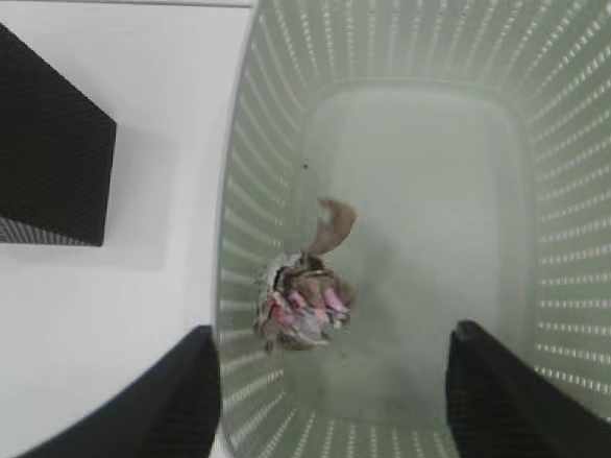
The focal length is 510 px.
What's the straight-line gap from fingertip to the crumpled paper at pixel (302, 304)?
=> 4.4 in
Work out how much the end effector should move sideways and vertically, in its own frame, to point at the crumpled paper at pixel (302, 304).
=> 0.4 in left, 2.1 in down
